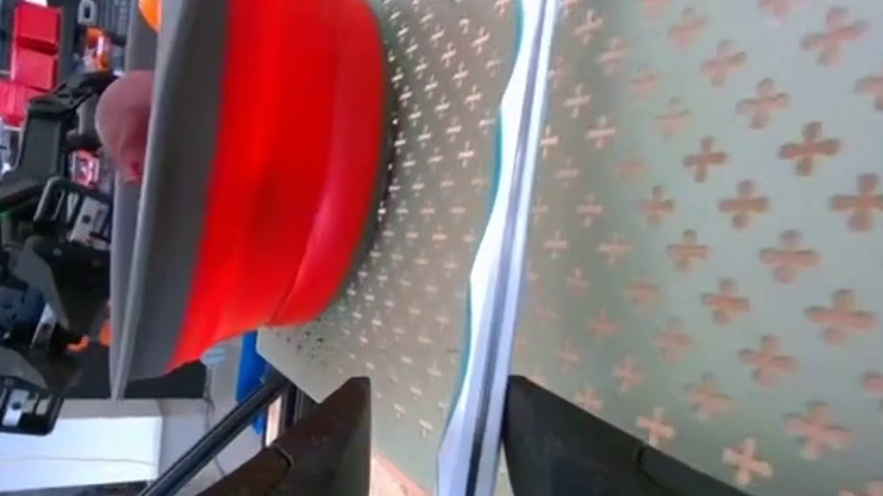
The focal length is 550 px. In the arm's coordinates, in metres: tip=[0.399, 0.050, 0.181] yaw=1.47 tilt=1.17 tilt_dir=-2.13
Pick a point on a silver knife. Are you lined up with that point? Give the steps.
Silver knife: at (488, 336)
Spot straight below the gripper: (462, 395)
Offset right in the picture ≈ 0.003 m
Offset up in the picture ≈ 0.012 m
Picture right, in the arm's axes = (cos(yaw), sin(yaw)) = (cos(1.47), sin(1.47)) = (0.101, 0.995)
Picture up, in the arm's axes = (-sin(yaw), cos(yaw)) = (-0.995, 0.101)
Move = offset right × picture right + offset up × picture up = 0.003 × (0.101, 0.995) + 0.012 × (-0.995, 0.101) = (-0.012, 0.004) m
New position = tip + move = (0.399, 0.050) + (-0.012, 0.004) = (0.387, 0.054) m
Length of the move = √((-0.012)² + 0.004²) = 0.013 m
Lined up (within 0.02 m)? 0.013 < 0.02, so yes
